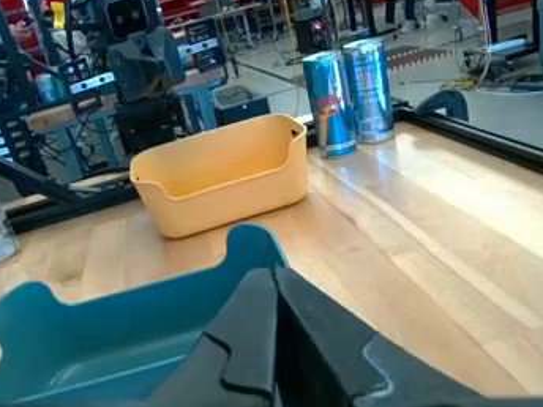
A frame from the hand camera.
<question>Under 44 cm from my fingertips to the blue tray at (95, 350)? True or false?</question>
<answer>True.</answer>
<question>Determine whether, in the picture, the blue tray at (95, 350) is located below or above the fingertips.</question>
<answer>Below.</answer>
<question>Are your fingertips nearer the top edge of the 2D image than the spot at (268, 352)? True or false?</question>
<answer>True.</answer>
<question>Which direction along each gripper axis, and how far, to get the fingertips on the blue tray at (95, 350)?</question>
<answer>11.8 cm left, 19.5 cm down, 25.0 cm forward.</answer>
